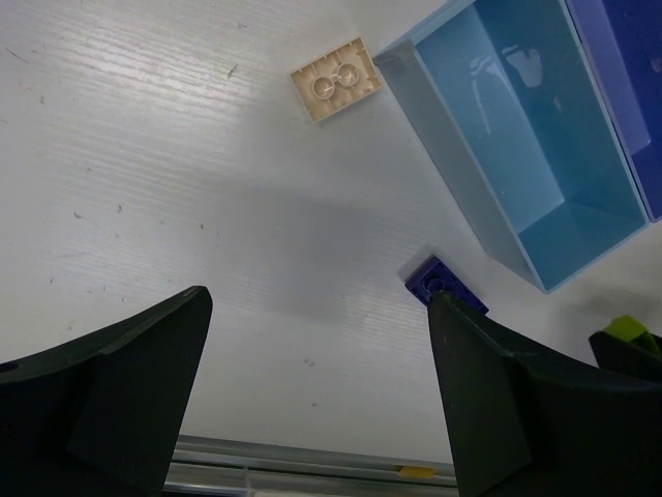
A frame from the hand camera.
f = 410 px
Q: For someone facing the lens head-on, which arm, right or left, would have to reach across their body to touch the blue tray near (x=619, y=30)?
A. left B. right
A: B. right
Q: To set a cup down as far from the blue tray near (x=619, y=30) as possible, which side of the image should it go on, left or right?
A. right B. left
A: B. left
